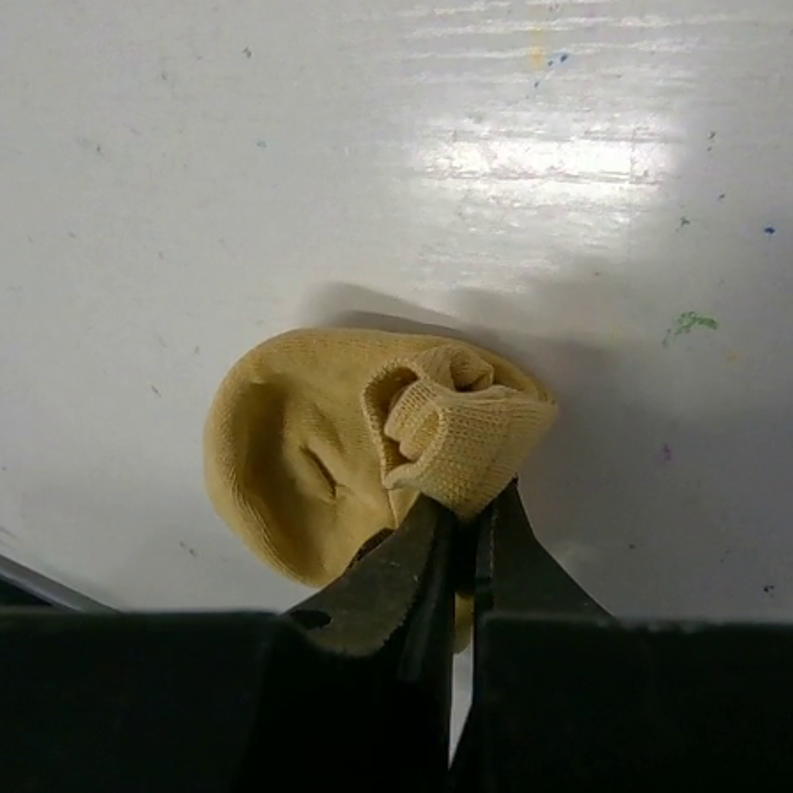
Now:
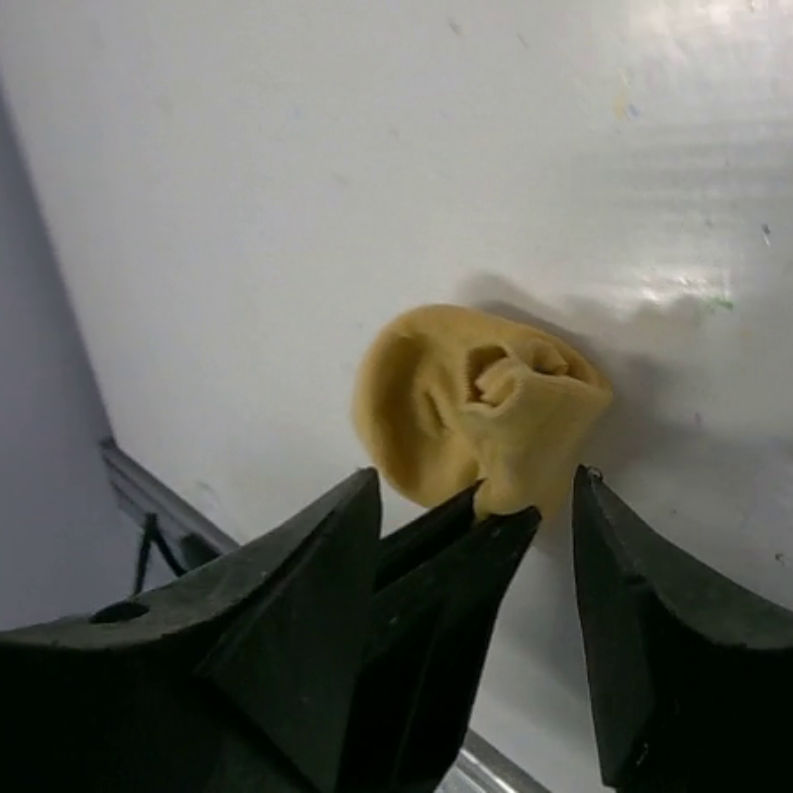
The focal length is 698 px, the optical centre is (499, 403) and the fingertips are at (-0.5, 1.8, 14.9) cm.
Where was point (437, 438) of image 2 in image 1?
[330, 502]
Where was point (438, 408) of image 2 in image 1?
[323, 463]
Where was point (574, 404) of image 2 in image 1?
[520, 434]
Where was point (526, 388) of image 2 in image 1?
[454, 422]
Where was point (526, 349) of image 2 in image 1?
[438, 361]
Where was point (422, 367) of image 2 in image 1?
[290, 416]
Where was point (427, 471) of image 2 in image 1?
[325, 545]
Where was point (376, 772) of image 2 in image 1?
out of view
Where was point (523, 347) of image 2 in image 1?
[432, 360]
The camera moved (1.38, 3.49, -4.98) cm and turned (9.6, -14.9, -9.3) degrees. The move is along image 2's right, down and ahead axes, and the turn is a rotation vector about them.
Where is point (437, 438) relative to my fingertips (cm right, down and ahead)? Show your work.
Match in image 1: (330, 502)
Lens distortion: small
Without the rotation = (330, 502) rotated by (-9.6, 14.9, 9.3) degrees = (488, 606)
Parallax in y = 606 − 438 = 168 px
Pixels from centre = 606 − 403 = 203 px
Depth = (focal length × move down − pixels from centre × move ahead) / parallax = (698 × 3.49 − 203 × (-4.98)) / 168 = (2436.02 − (-1010.94)) / 168 = 3446.96 / 168 = 20.5 cm
Right of the camera = (x − centre x) × depth / focal length = (437 − 499) × 20.5 / 698 = -1.8 cm
Down from the camera = (y − centre y) × depth / focal length = (438 − 403) × 20.5 / 698 = 1.0 cm
Offset = (right, down, depth) − fingertips = (-1.8, 1.0, 20.5) − (-0.5, 1.8, 14.9) = (-1.3, -0.8, 5.6) cm
Between the fingers? no
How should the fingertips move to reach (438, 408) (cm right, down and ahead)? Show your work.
Match in image 1: (323, 463)
Lens distortion: small
Without the rotation = (323, 463) rotated by (-9.6, 14.9, 9.3) degrees = (489, 565)
Parallax in y = 565 − 408 = 157 px
Pixels from centre = 565 − 403 = 162 px
Depth = (focal length × move down − pixels from centre × move ahead) / parallax = (698 × 3.49 − 162 × (-4.98)) / 157 = (2436.02 − (-806.76)) / 157 = 3242.78 / 157 = 20.7 cm
Right of the camera = (x − centre x) × depth / focal length = (438 − 499) × 20.7 / 698 = -1.8 cm
Down from the camera = (y − centre y) × depth / focal length = (408 − 403) × 20.7 / 698 = 0.1 cm
Offset = (right, down, depth) − fingertips = (-1.8, 0.1, 20.7) − (-0.5, 1.8, 14.9) = (-1.3, -1.7, 5.8) cm
Between the fingers? no
